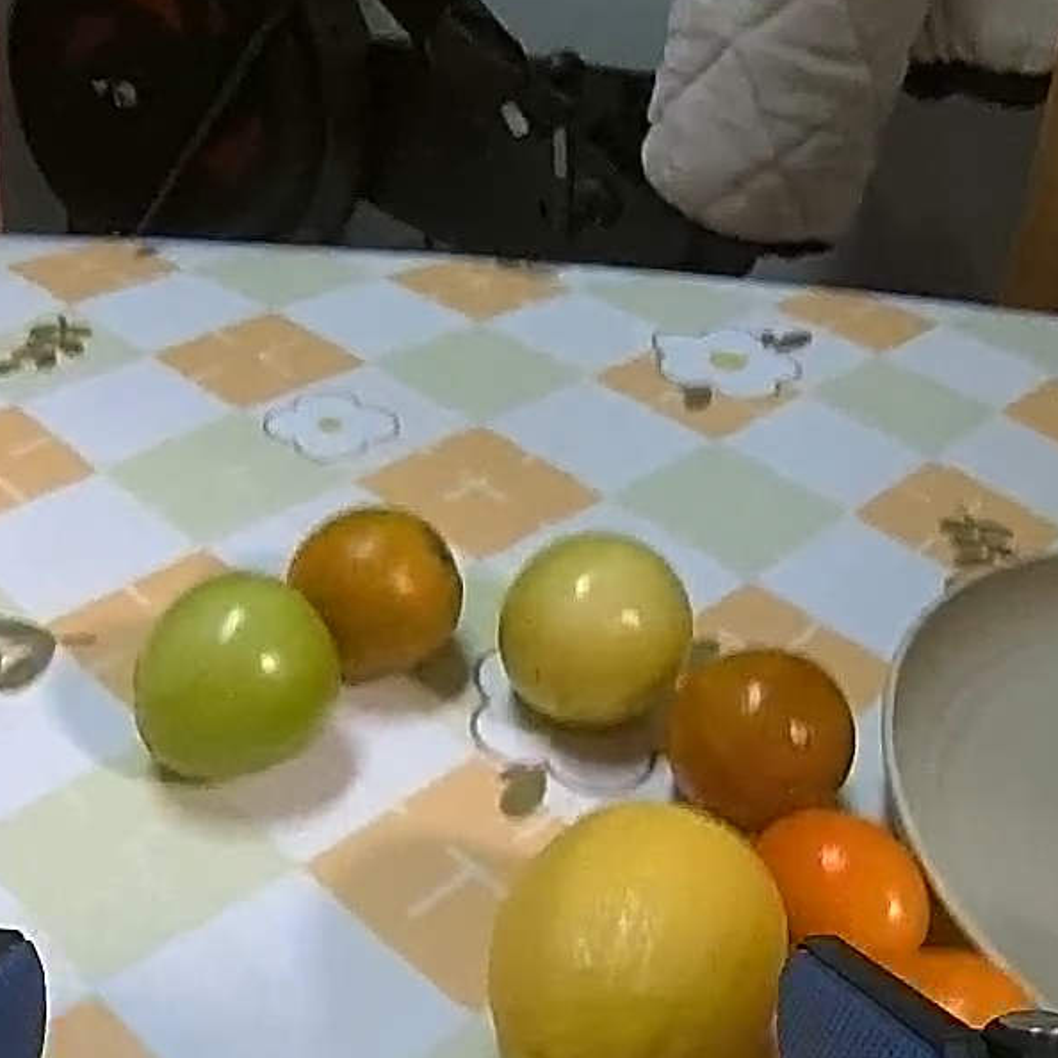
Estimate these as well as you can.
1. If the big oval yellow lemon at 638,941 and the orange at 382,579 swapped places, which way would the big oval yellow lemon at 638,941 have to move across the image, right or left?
Left
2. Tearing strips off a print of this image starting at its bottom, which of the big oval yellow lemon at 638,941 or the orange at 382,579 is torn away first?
The big oval yellow lemon
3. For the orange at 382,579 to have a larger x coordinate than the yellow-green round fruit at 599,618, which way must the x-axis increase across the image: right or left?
Left
